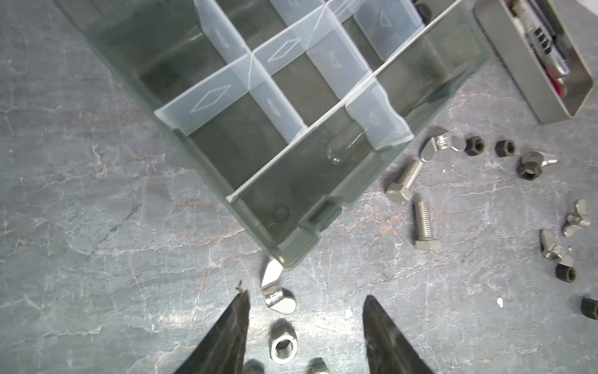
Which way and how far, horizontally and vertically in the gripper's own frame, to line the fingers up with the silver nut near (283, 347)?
left by 19 mm and down by 126 mm
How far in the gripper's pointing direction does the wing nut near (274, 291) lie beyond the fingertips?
about 63 mm
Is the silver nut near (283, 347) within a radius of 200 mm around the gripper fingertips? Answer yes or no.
yes
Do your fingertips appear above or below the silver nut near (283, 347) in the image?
above
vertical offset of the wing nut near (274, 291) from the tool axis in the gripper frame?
down by 72 mm
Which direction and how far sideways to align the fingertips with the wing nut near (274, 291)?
left by 25 mm
